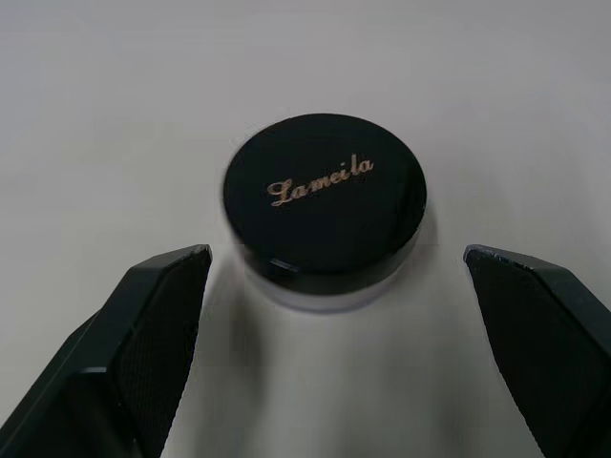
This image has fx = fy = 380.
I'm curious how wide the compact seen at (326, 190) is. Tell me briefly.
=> 4.9 centimeters
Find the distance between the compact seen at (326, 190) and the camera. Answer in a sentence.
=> Its depth is about 9.4 centimeters.
